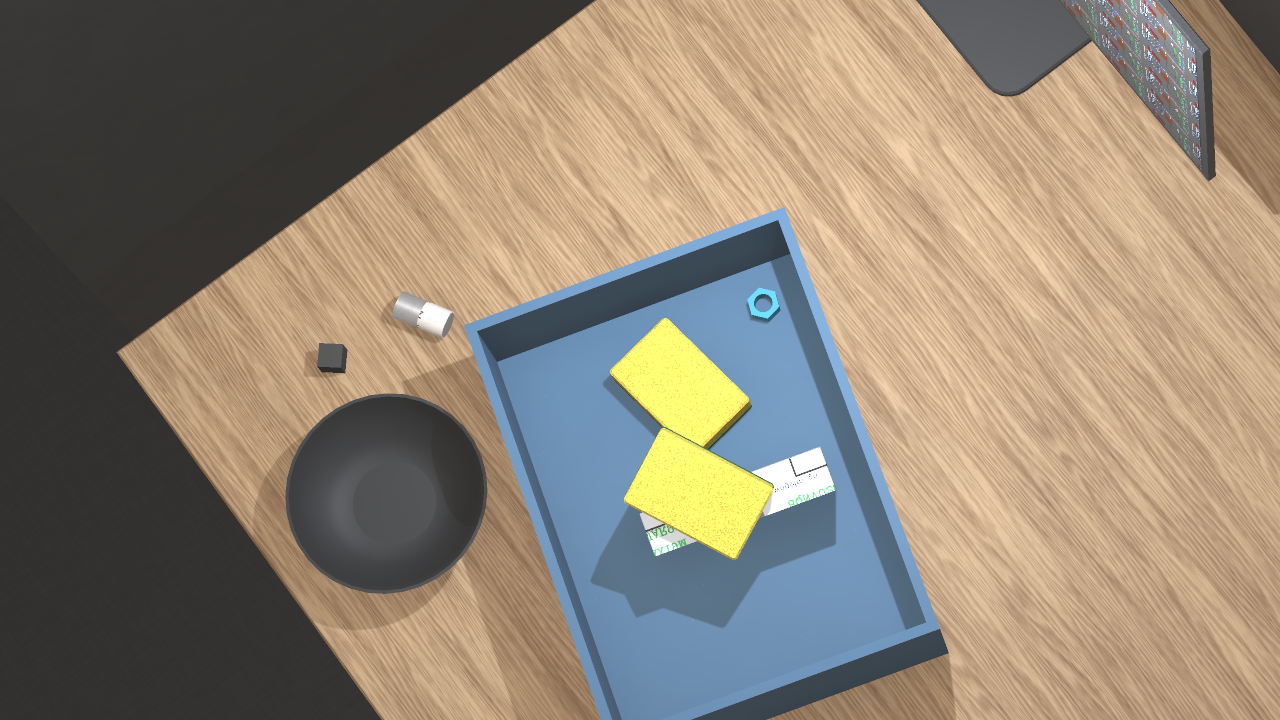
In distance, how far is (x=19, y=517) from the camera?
5474mm

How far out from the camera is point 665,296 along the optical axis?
4449mm

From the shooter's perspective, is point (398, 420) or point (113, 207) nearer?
point (398, 420)

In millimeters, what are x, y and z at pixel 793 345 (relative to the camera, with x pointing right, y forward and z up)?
(137, 4435, 13)

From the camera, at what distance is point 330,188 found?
5301mm

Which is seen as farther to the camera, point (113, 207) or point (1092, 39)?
point (113, 207)

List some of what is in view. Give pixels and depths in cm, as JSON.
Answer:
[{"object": "bowl", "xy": [386, 493], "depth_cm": 444.8}, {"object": "block", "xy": [332, 358], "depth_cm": 446.5}]

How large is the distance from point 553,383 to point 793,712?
0.371 metres

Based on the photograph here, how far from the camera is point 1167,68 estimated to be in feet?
13.479

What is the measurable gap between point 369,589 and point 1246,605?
0.771m

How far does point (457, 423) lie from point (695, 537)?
0.255 m

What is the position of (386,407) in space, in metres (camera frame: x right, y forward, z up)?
(-0.227, 4.436, -0.042)

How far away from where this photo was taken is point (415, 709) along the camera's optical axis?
4.403 meters

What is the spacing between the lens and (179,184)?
501.5cm

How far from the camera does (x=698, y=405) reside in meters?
4.404

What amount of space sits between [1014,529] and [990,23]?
0.464m

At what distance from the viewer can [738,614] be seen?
14.383 feet
